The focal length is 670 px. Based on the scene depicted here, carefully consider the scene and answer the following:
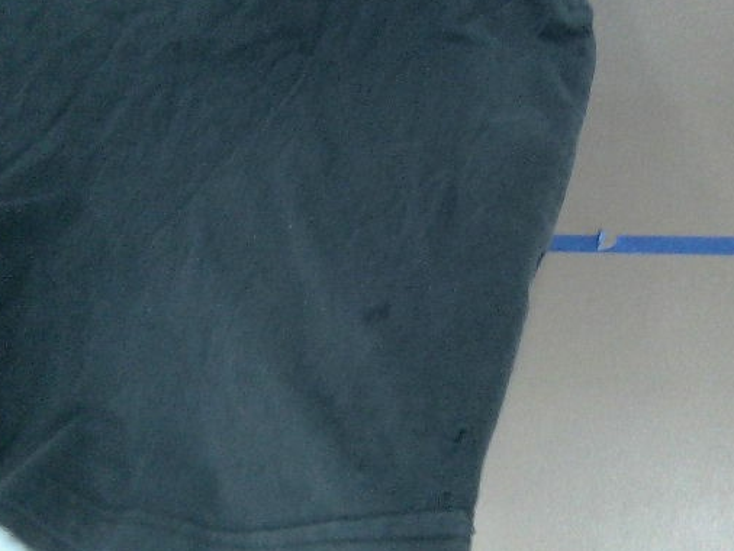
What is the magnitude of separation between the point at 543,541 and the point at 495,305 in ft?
0.480

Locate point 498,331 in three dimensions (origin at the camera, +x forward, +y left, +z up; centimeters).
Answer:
(32.6, -6.4, -2.7)

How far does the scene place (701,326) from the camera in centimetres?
35.5

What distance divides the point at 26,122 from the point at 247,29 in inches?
5.16

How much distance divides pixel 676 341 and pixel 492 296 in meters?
0.113

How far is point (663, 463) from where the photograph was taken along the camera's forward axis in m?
0.357

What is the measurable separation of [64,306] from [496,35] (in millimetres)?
267

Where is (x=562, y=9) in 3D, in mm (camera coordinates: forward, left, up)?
(355, -104, 141)

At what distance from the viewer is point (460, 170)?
347 millimetres

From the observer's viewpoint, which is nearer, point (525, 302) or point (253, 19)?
point (525, 302)

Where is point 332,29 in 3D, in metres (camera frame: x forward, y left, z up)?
(0.372, 0.018, 0.135)

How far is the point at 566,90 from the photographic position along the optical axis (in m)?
0.351

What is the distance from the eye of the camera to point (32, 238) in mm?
361

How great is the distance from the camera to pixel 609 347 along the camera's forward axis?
1.201 ft

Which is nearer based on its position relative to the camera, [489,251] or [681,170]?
[489,251]

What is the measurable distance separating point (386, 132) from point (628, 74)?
139 millimetres

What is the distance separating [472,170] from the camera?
34.6 centimetres

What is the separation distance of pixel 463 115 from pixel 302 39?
99mm

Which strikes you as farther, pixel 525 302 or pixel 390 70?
pixel 390 70

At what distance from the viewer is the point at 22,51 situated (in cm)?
38.5

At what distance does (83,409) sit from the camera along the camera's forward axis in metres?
0.334
